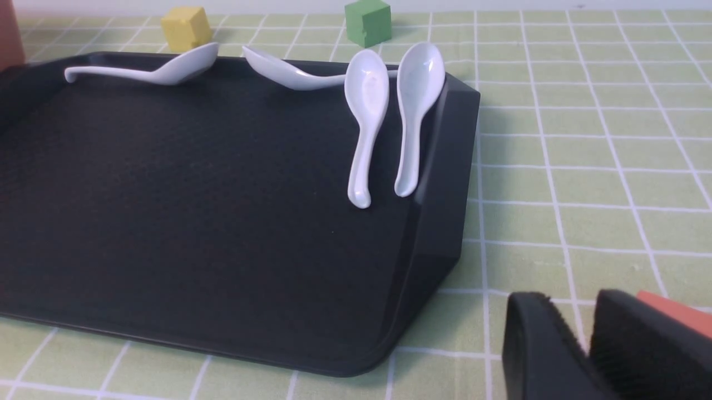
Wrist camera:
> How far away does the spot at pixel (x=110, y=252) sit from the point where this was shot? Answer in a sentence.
The spot at pixel (x=110, y=252) appears at a camera distance of 32.9cm.
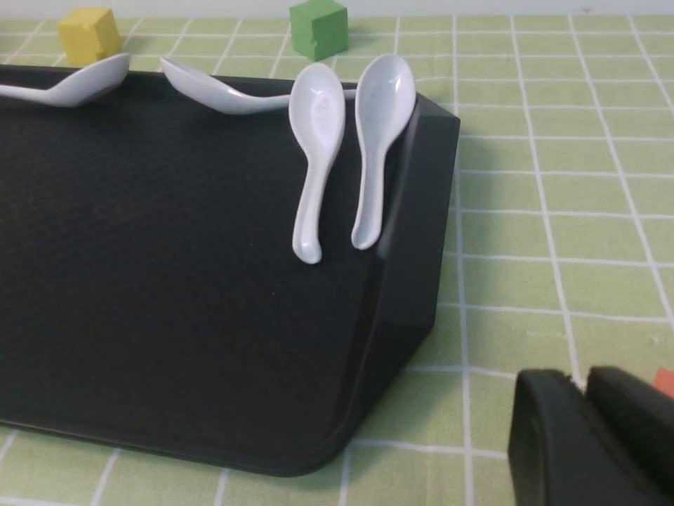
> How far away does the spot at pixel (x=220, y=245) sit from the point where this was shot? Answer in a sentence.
The spot at pixel (x=220, y=245) appears at a camera distance of 35.8cm.
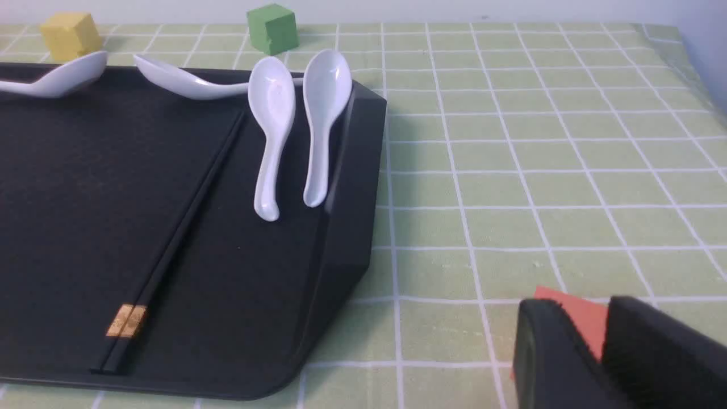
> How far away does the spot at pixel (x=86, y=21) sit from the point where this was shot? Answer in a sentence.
The spot at pixel (x=86, y=21) appears at a camera distance of 49.5cm.
